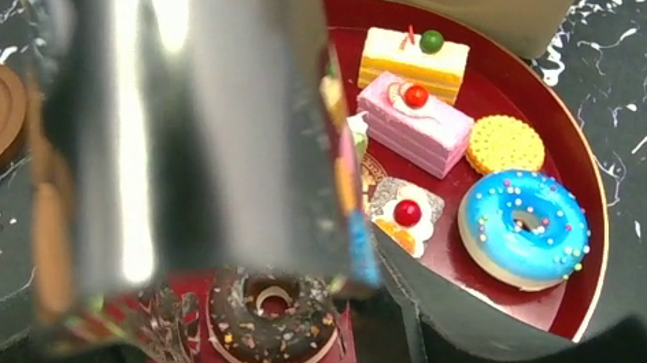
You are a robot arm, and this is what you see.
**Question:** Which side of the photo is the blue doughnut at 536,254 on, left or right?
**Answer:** right

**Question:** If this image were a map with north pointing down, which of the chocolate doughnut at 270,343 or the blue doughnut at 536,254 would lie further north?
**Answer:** the chocolate doughnut

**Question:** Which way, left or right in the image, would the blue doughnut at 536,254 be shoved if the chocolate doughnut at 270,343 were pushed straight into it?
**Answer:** right

